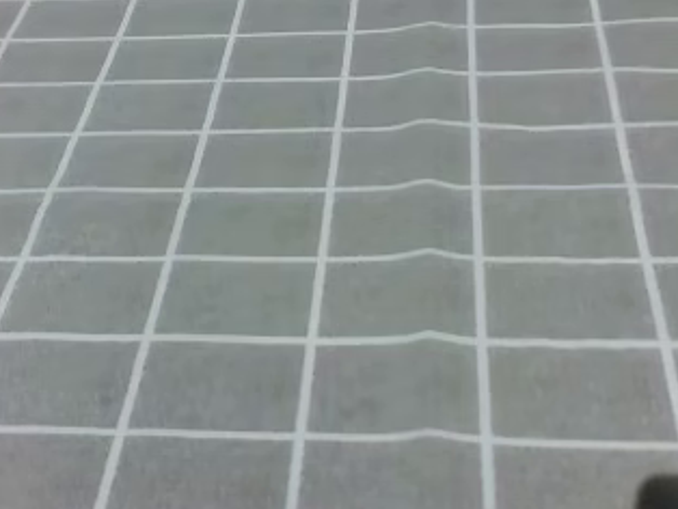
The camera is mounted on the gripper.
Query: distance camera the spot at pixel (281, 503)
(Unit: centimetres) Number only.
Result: 31.2
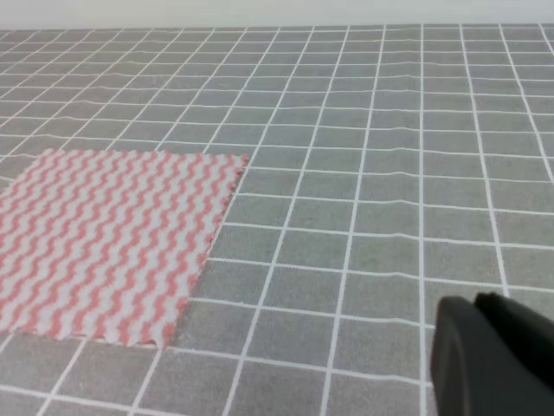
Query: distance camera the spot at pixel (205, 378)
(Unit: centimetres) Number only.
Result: 27.6
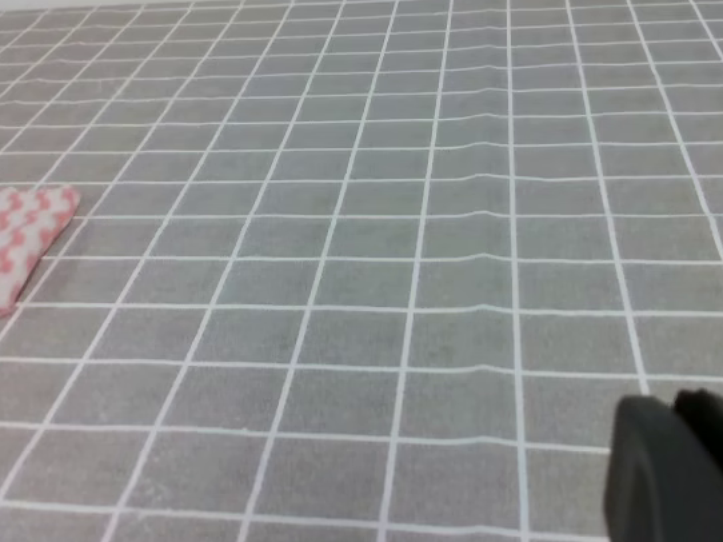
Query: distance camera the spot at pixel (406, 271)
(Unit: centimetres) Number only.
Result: 38.5
